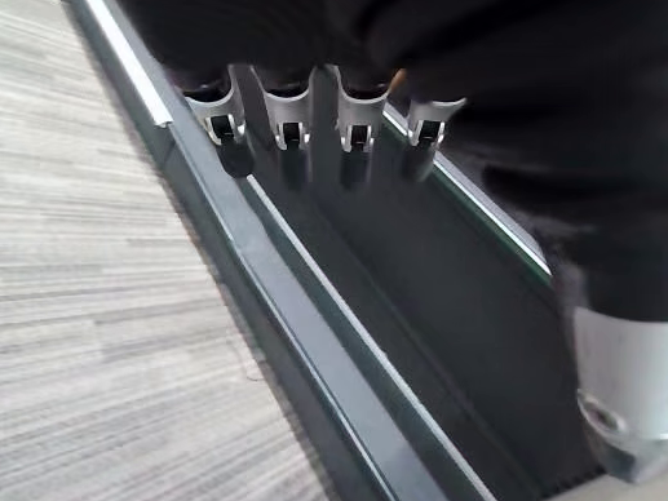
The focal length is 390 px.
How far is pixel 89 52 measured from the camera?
119.7cm

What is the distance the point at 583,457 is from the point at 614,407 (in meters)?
0.78

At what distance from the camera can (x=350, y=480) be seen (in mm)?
645

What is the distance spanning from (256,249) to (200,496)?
1.489 ft

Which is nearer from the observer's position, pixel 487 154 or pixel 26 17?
pixel 487 154

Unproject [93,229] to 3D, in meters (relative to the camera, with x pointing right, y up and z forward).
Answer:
(-0.466, 0.040, 0.775)

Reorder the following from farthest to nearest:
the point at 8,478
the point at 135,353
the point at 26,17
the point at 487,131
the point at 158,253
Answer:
the point at 26,17, the point at 158,253, the point at 135,353, the point at 8,478, the point at 487,131

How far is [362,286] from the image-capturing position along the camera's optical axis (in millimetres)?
964

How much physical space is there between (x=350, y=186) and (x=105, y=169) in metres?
0.90

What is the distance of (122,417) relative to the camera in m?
0.56

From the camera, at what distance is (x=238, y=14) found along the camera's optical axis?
0.243ft

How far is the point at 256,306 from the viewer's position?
2.582ft

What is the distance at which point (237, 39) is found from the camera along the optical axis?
7.9cm

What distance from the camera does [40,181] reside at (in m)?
0.78

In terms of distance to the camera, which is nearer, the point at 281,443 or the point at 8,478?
the point at 8,478

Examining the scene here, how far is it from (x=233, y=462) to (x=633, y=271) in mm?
665

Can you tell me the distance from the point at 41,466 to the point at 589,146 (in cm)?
63.5

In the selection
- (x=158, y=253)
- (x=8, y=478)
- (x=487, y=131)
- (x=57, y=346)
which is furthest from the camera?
(x=158, y=253)

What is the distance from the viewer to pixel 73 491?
0.47 metres

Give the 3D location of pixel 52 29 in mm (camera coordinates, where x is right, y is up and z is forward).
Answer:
(-798, 626, 1164)

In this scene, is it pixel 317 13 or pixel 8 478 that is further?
pixel 8 478

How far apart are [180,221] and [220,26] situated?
3.007ft

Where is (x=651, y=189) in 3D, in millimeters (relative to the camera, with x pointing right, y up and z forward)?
(51, 10, 63)
